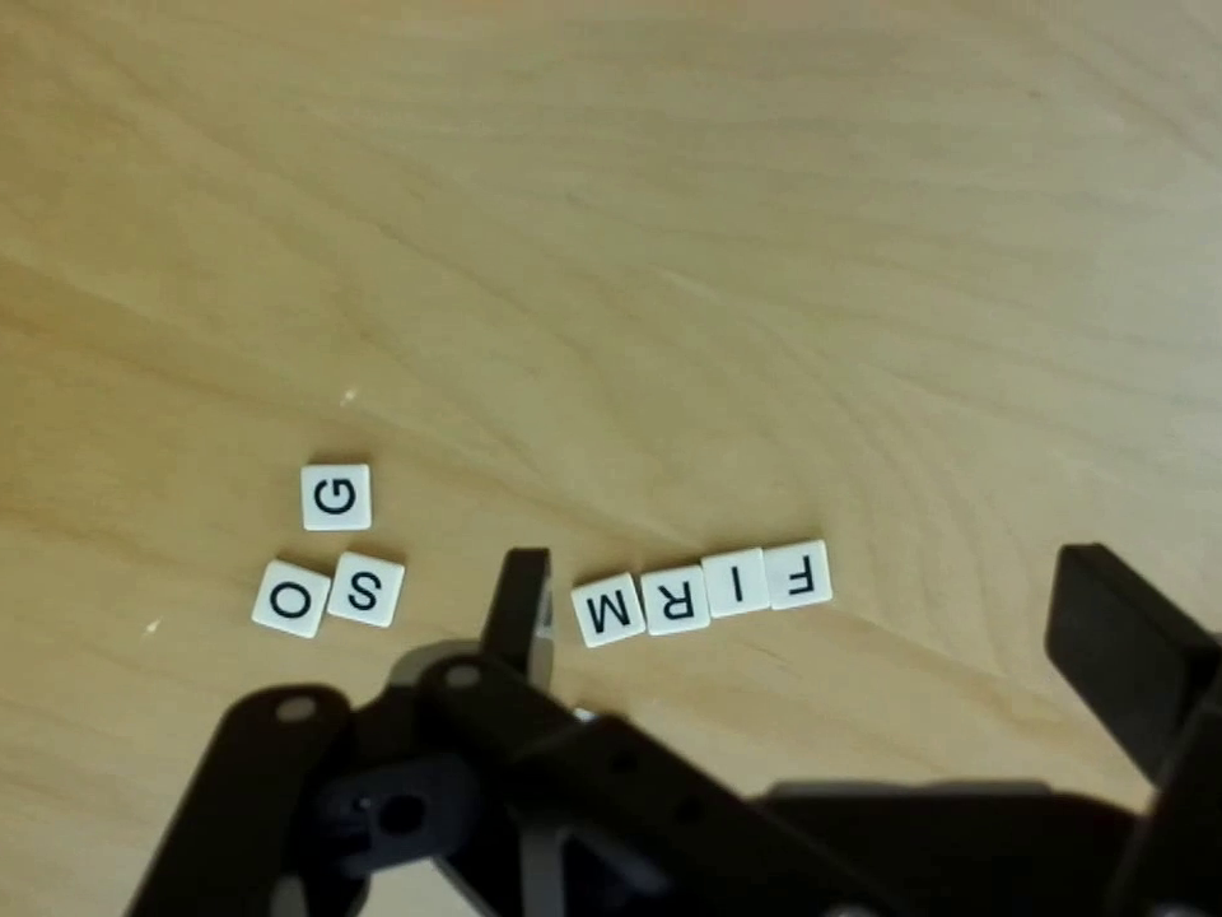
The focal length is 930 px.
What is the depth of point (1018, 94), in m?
0.27
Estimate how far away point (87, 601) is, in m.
0.27
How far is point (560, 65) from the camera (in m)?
0.26
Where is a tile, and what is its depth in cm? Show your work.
Pixel: (288, 606)
Endpoints: (259, 589), (324, 609)
Size in pixels = √((324 - 259)² + (609 - 589)²) = 68 px
True size ≈ 1.9 cm
Depth = focal length × true size / size in pixels = 930 × 1.9 / 68 = 26.0 cm
